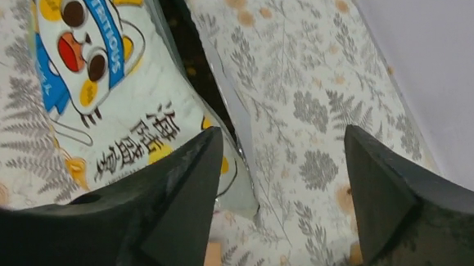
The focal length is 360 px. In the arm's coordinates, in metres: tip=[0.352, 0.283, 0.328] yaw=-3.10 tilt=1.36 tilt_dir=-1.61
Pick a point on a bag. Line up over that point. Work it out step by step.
Bag: pixel (98, 70)
Spot straight below the gripper: (238, 172)
Offset right in the image ≈ -0.097 m
Offset up in the image ≈ 0.081 m
Image right, in the arm's axes = (cos(yaw), sin(yaw)) = (cos(-3.10), sin(-3.10)) = (-0.999, -0.042)
Image up, in the arm's axes = (-sin(yaw), cos(yaw)) = (0.042, -0.999)
Move = offset right * image right + offset up * image up = -0.097 * (-0.999, -0.042) + 0.081 * (0.042, -0.999) = (0.100, -0.077) m
Goal = tip + move = (0.352, 0.283) + (0.100, -0.077) = (0.452, 0.206) m
Distance to move = sqrt(0.100^2 + (-0.077)^2) = 0.126 m
Lined up to begin with (within 0.02 m)? 0.126 >= 0.02, so no
